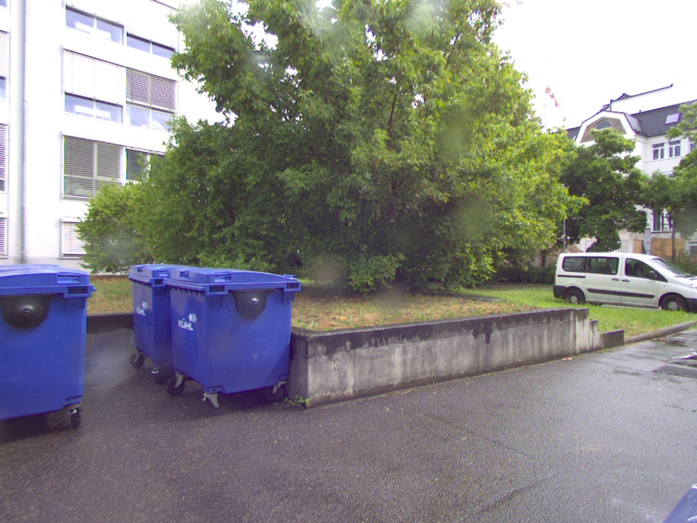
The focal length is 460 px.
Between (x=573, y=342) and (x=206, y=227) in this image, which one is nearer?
(x=573, y=342)

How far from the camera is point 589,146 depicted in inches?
1242

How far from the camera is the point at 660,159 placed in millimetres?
57300

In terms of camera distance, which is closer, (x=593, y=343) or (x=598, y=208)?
(x=593, y=343)

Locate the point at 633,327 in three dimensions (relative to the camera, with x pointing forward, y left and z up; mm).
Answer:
(10268, -6231, -1380)

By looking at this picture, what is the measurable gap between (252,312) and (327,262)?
5003 mm

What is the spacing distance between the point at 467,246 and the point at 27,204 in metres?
15.1

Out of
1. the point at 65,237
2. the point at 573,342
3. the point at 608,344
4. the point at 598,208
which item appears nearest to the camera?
the point at 573,342

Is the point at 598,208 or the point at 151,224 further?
the point at 598,208

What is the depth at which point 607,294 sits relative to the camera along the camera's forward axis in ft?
51.7

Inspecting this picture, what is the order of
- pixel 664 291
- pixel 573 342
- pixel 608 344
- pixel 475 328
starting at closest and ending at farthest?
pixel 475 328, pixel 573 342, pixel 608 344, pixel 664 291

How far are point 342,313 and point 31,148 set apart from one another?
15.5m

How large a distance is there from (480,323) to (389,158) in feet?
9.32

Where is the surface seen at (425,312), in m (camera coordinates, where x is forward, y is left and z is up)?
(6.06, -1.00, -0.64)

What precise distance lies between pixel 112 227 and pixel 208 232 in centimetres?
580

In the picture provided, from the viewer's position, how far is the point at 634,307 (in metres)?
14.1

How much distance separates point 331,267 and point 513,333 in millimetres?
3556

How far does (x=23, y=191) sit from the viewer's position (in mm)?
15789

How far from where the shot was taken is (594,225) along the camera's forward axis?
96.6 ft

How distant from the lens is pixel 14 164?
1570 centimetres

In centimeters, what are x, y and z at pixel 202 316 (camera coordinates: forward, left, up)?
(433, 138, -50)

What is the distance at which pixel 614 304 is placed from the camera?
14597 millimetres

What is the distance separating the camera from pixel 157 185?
10134 mm
